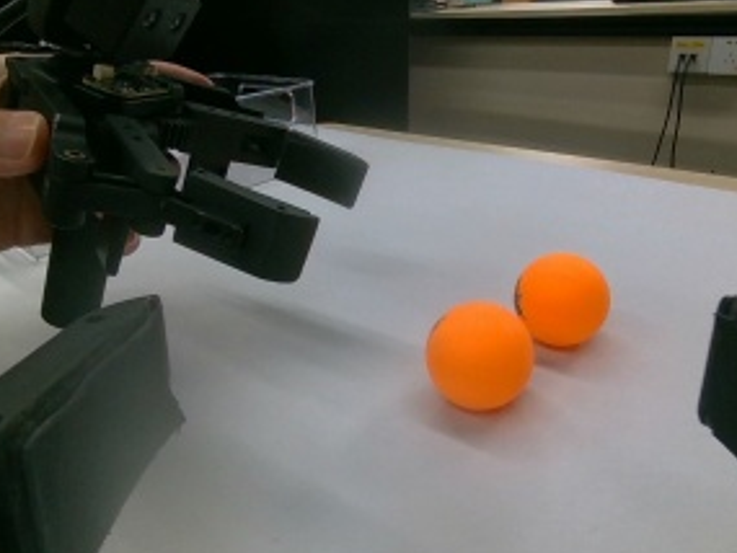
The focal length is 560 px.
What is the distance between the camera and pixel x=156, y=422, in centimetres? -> Around 8.9 centimetres
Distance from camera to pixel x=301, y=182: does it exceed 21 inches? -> No
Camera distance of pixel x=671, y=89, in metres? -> Around 1.391 metres
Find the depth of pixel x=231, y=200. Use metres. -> Around 0.163 metres
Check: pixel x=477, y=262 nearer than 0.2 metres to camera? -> No
